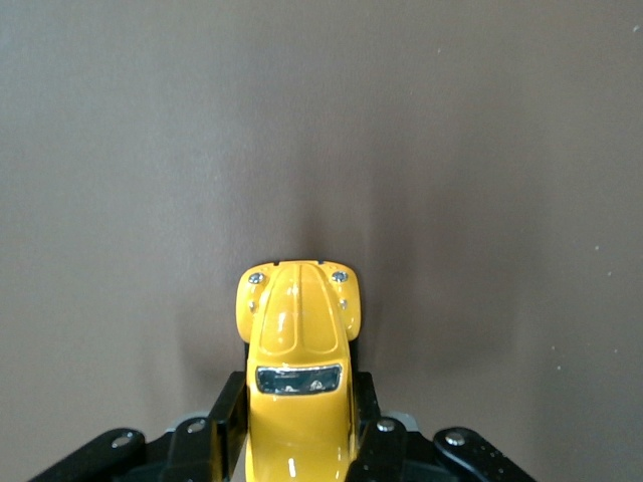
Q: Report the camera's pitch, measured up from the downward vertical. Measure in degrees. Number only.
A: 5
